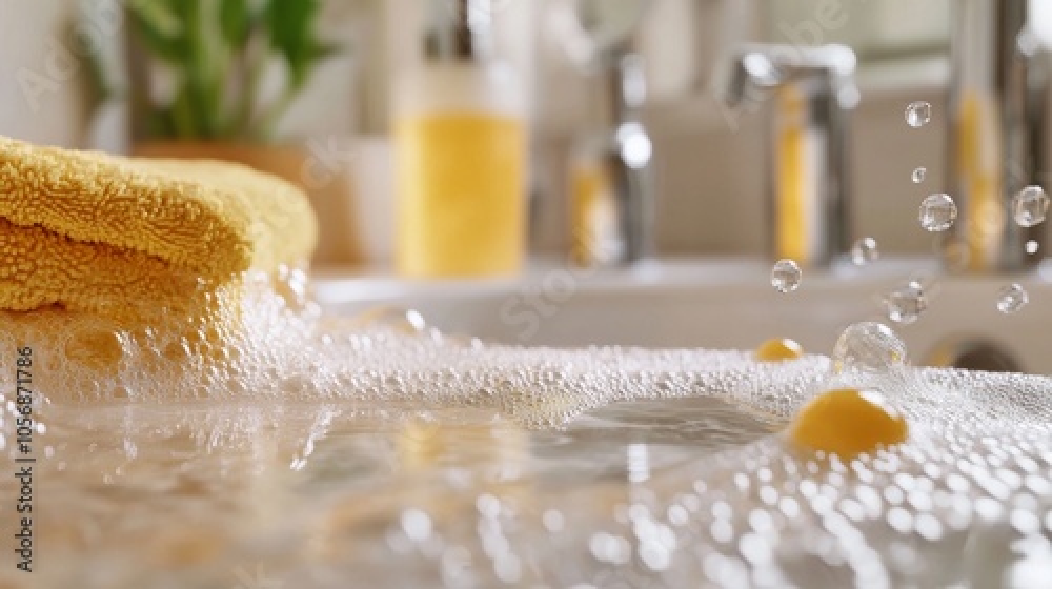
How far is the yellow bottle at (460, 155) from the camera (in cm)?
85.1
